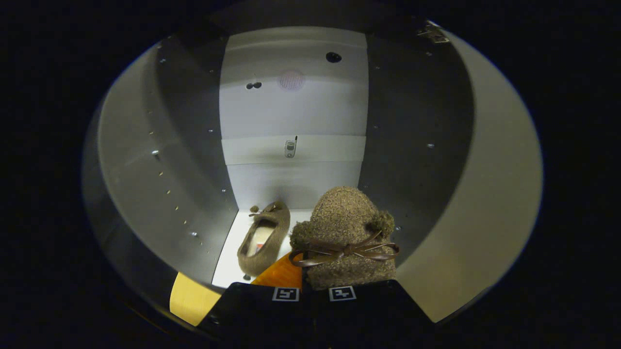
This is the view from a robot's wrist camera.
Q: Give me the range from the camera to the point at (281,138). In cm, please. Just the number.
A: 34.6
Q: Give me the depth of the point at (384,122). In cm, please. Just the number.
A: 25.4
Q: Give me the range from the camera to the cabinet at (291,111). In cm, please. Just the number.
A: 31.7
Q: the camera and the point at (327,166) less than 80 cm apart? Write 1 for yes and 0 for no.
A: 1
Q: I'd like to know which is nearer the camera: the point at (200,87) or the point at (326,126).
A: point at (200,87)
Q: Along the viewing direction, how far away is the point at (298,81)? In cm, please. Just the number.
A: 28.1
